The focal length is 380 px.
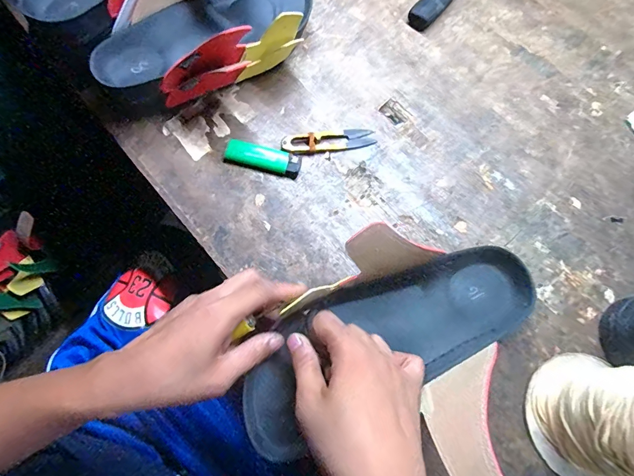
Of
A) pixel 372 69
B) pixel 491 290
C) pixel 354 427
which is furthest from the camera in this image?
pixel 372 69

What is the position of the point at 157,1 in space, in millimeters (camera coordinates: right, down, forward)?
(-168, -248, 373)

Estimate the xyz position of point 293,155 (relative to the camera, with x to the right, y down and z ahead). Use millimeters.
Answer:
(-26, -89, 398)

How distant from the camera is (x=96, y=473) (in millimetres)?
381

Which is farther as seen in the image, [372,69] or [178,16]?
[372,69]

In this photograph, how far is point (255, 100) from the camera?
422 mm

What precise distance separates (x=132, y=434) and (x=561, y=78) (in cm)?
63.4

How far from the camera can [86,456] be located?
381 mm

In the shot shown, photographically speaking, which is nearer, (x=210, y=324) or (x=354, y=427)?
(x=354, y=427)

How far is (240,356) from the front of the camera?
0.309 metres

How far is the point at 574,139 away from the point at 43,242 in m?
0.862

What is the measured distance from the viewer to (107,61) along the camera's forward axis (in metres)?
0.366

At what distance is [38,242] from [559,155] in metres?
0.845

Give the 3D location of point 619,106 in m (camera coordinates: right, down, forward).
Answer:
(0.342, -0.151, 0.448)

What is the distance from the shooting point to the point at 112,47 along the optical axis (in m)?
0.366

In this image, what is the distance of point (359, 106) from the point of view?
16.78 inches

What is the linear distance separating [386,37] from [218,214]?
0.297 meters

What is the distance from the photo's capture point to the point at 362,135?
417mm

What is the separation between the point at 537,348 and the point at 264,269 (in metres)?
0.262

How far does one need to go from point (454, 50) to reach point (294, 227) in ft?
0.963

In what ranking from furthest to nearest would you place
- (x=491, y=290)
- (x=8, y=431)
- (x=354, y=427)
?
(x=491, y=290) > (x=8, y=431) > (x=354, y=427)

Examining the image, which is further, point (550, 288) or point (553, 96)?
point (553, 96)

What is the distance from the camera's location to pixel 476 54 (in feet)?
1.500
